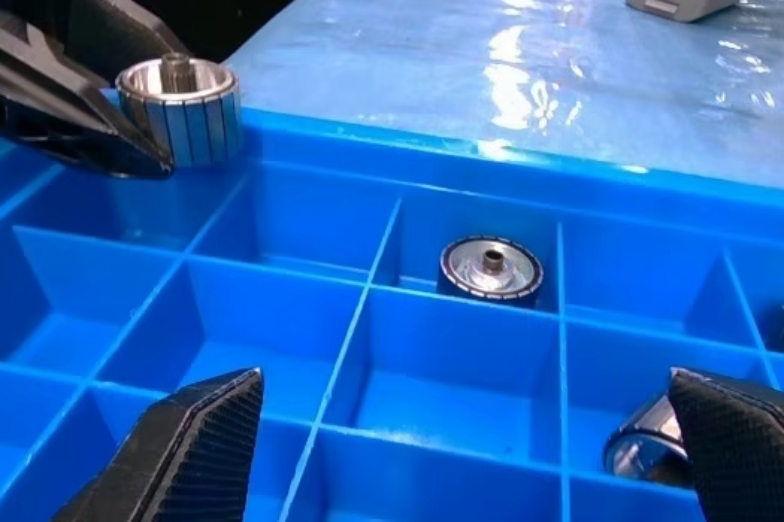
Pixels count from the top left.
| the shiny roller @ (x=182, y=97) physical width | 1.2 in |
